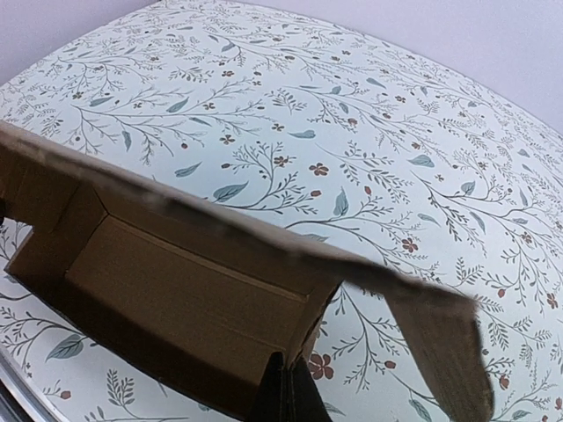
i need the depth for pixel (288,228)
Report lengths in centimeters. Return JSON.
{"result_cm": 23.0}

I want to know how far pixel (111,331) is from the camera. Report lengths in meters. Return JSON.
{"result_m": 0.175}

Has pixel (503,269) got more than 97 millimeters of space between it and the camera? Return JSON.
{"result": true}

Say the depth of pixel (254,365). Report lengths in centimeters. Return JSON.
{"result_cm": 17.5}

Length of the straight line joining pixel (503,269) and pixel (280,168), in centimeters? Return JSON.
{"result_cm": 23.4}

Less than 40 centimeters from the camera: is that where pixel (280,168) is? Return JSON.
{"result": true}

